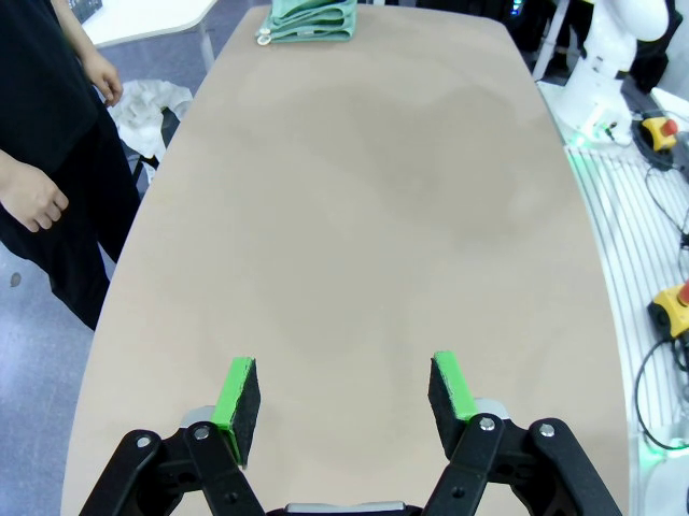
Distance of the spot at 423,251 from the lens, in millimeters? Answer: 430 mm
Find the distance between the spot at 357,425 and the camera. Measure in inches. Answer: 13.3 in
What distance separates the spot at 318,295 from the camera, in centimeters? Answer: 40.3 cm
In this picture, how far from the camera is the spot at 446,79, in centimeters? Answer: 60.3 cm
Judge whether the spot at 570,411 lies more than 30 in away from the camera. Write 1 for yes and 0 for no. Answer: 0
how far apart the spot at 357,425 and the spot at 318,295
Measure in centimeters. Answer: 13.9 cm
